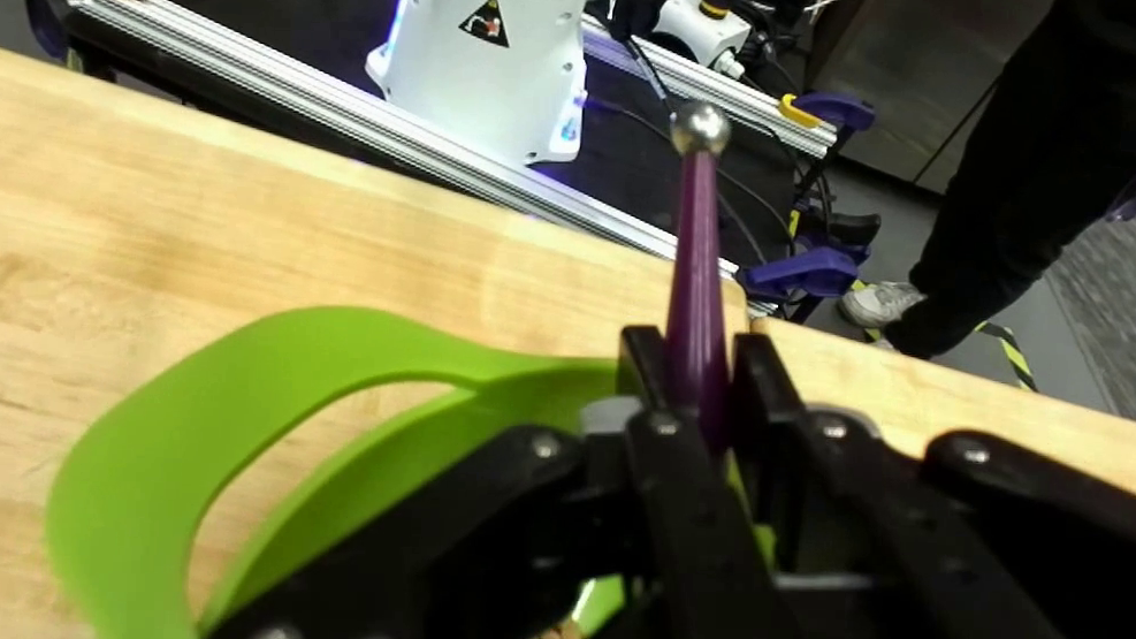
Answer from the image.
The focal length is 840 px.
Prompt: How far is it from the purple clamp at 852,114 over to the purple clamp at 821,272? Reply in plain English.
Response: Somewhere around 266 mm.

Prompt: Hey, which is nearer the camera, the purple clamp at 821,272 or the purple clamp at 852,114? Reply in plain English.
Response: The purple clamp at 821,272, it seems.

